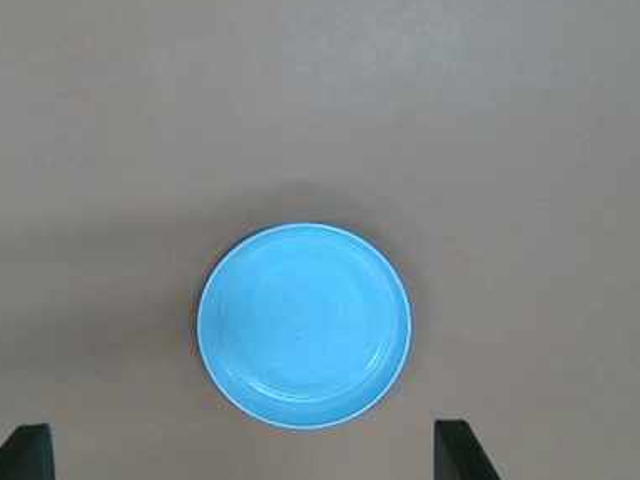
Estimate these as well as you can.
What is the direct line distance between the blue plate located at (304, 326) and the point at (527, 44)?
33.2 cm
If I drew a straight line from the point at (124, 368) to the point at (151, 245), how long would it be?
12.6 cm
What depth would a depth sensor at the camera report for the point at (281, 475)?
65.8 cm
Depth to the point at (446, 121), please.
59.7 cm
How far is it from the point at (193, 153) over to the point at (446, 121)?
23.6 cm
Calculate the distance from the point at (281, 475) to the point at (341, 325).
16.8 cm
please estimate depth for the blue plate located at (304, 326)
62.5 cm
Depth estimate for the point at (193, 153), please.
59.1 cm
